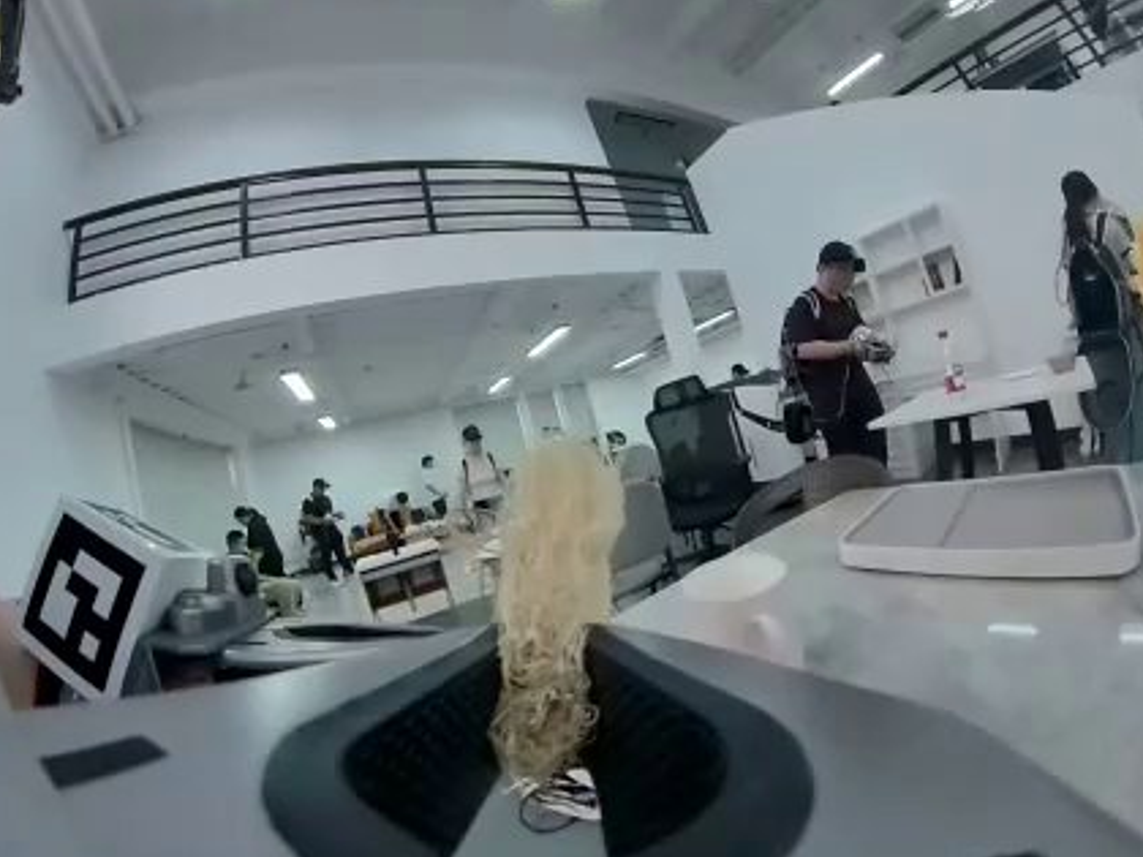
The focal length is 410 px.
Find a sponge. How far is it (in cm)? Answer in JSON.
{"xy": [553, 608], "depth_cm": 9.6}
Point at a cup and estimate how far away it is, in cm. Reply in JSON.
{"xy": [733, 580], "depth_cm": 27.8}
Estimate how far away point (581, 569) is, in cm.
10.0
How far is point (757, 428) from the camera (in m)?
2.88
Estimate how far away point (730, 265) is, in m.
3.97
